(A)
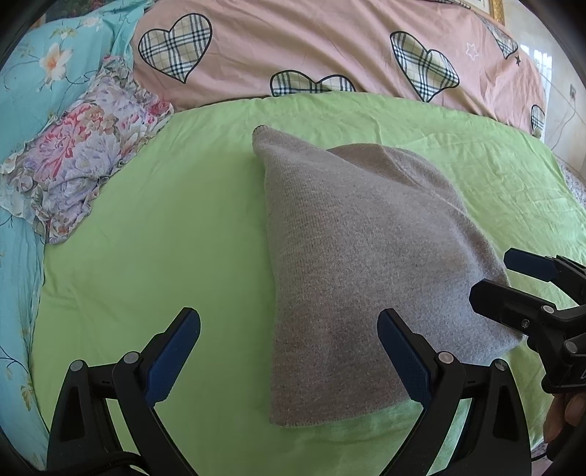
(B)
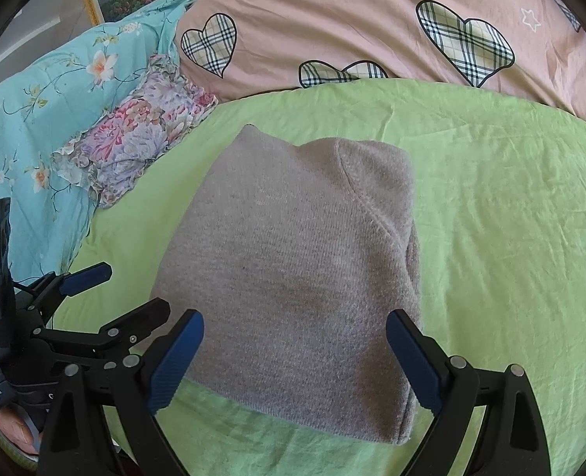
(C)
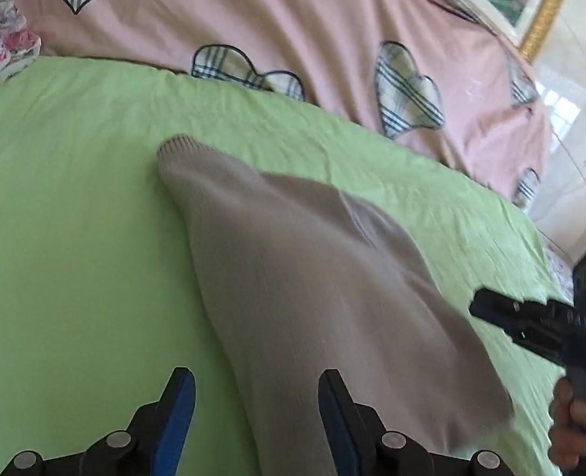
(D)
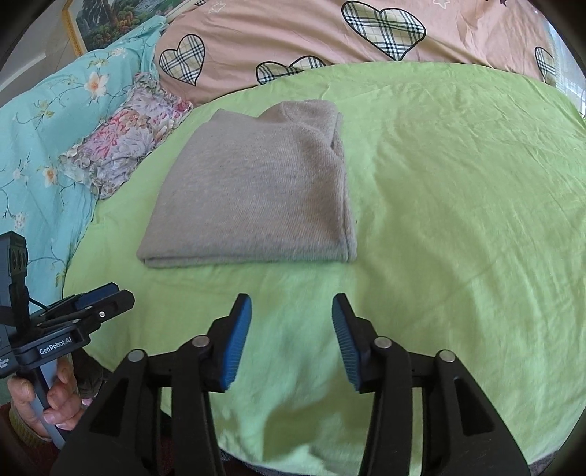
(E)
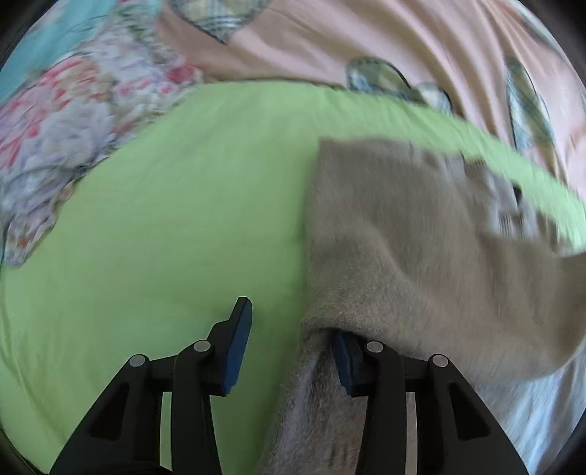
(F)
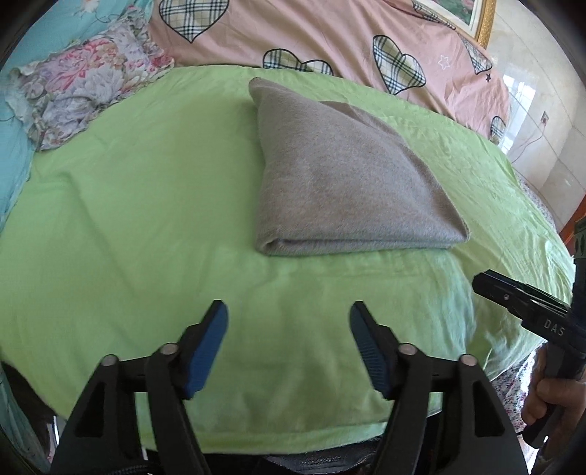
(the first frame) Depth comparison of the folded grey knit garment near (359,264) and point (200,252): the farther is point (200,252).
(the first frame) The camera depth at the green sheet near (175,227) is 25.7 cm.
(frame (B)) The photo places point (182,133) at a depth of 58.2 cm.
